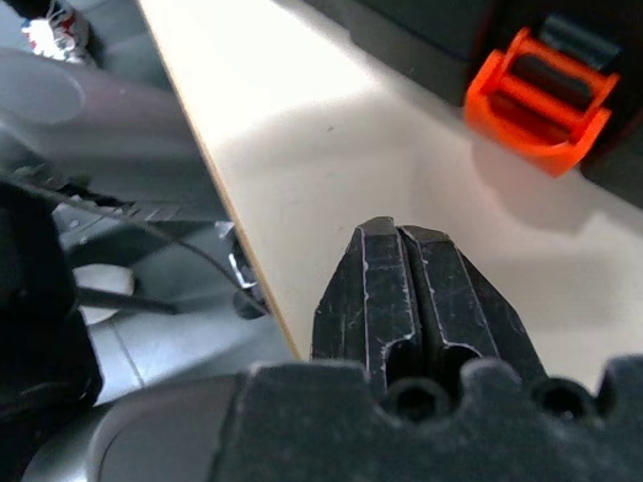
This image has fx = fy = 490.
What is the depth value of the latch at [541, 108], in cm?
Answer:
10.8cm
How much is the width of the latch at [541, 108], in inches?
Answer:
1.1in
